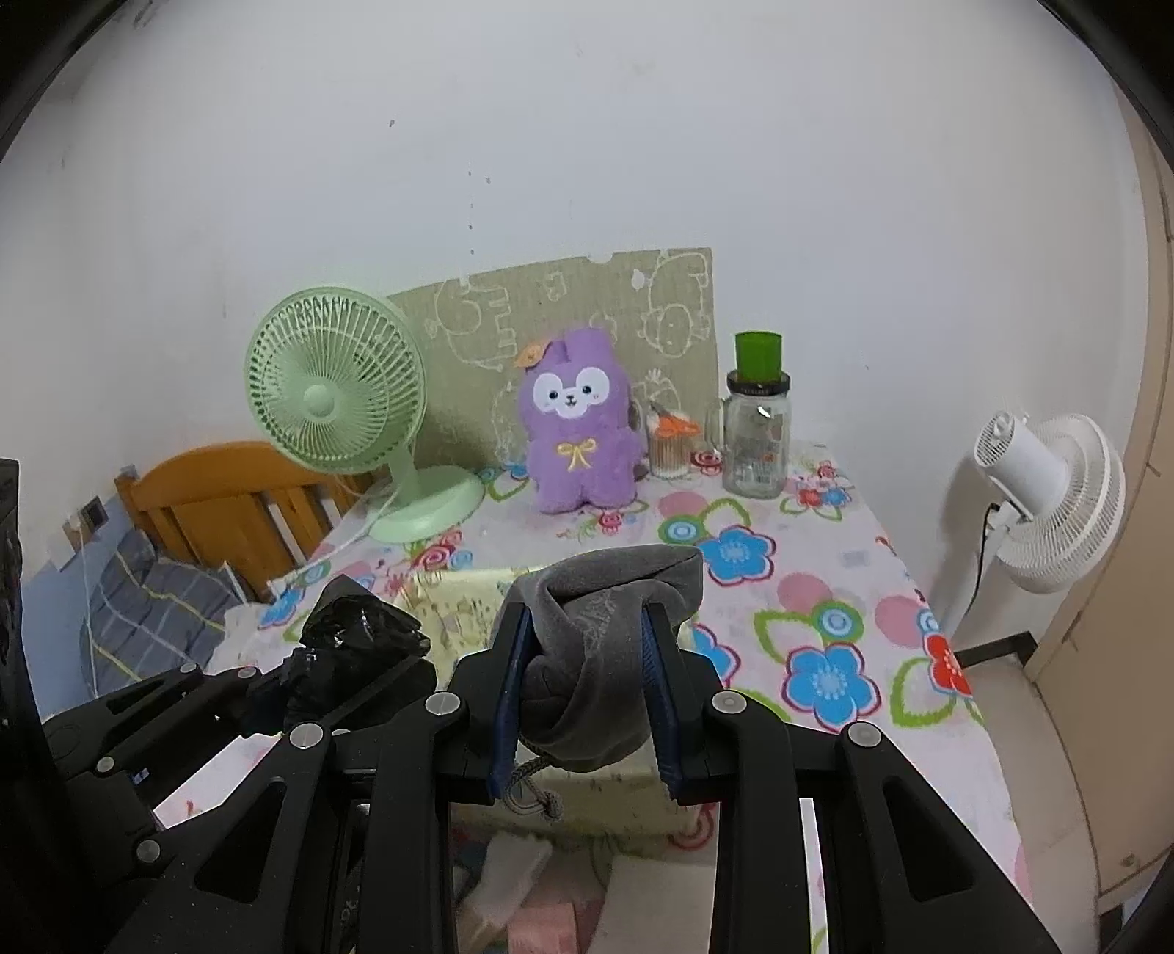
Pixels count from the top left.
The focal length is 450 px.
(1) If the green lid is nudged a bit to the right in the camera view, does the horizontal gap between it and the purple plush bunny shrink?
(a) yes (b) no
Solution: b
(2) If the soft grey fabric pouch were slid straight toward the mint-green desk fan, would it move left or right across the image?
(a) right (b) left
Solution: b
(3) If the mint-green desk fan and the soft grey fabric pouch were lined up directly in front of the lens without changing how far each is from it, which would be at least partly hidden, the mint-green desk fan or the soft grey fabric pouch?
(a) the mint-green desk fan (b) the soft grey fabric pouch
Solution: a
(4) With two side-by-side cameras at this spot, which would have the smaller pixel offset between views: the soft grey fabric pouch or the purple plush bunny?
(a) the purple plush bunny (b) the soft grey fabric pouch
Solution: a
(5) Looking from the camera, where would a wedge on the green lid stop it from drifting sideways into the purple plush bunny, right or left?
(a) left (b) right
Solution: a
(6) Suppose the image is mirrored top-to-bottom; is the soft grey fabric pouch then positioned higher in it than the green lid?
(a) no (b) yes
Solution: b
